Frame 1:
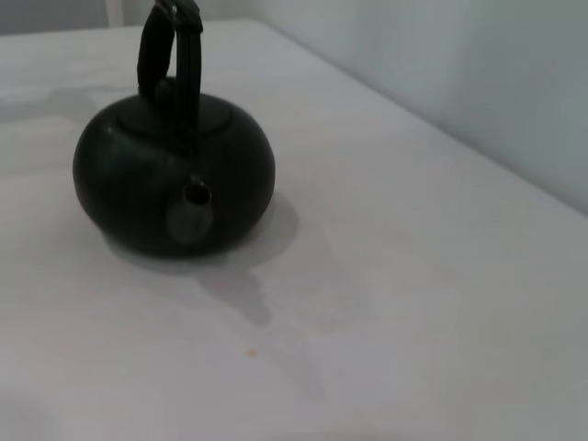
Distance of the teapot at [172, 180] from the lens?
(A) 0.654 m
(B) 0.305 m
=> (B) 0.305 m
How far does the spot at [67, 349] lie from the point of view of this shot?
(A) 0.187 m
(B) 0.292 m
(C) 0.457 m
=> (B) 0.292 m
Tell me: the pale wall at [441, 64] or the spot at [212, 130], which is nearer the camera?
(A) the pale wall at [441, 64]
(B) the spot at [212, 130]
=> (B) the spot at [212, 130]
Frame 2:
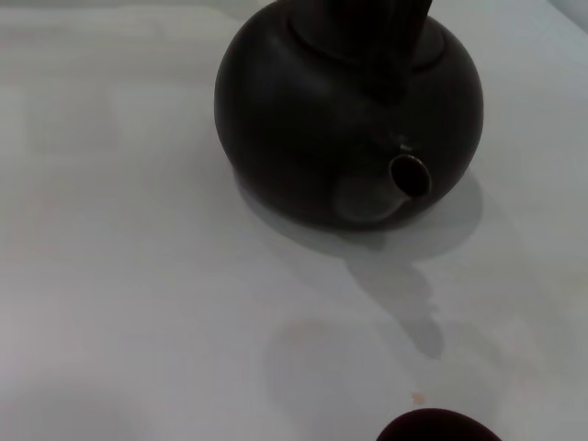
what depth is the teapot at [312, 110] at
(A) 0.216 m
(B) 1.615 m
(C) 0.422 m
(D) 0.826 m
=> (A) 0.216 m
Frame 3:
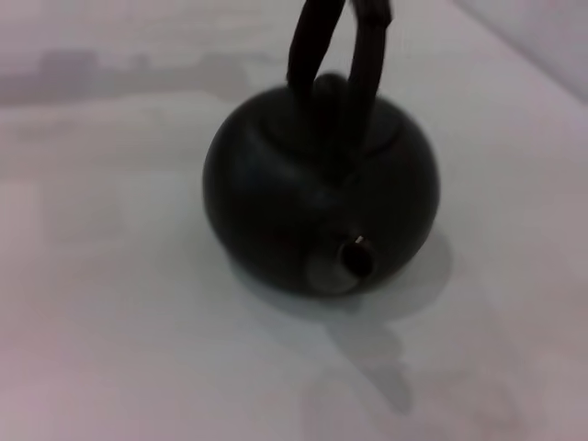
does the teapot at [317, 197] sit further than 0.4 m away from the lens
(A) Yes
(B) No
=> (B) No
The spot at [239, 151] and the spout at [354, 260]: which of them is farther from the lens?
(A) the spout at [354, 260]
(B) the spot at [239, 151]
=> (B) the spot at [239, 151]
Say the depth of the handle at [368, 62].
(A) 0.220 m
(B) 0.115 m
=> (A) 0.220 m
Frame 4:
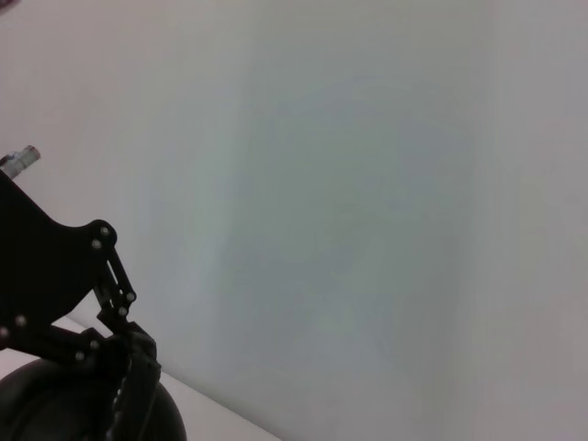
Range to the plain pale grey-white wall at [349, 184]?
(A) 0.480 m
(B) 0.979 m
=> (A) 0.480 m
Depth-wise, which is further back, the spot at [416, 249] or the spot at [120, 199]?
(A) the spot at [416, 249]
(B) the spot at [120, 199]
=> (B) the spot at [120, 199]
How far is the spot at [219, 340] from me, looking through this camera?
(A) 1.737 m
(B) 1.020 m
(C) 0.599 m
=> (C) 0.599 m
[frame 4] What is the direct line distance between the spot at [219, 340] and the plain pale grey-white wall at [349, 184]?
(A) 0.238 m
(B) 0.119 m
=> (A) 0.238 m
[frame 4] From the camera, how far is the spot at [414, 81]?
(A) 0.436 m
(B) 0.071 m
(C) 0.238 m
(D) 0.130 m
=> (A) 0.436 m
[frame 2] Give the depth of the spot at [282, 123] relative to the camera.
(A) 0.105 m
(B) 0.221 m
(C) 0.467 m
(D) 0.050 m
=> (B) 0.221 m
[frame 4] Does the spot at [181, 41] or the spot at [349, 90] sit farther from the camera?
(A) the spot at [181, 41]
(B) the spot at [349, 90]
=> (A) the spot at [181, 41]
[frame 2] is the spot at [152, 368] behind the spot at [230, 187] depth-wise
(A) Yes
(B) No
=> (B) No
